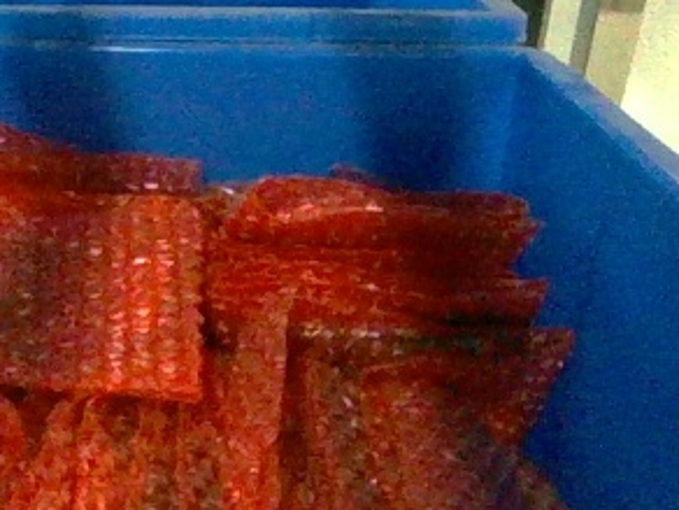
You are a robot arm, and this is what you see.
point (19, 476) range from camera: 291 mm
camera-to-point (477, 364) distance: 402 mm
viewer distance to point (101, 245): 398 mm
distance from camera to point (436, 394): 400 mm
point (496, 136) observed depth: 506 mm
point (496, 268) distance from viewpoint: 433 mm
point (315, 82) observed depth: 494 mm
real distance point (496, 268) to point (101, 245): 176 mm
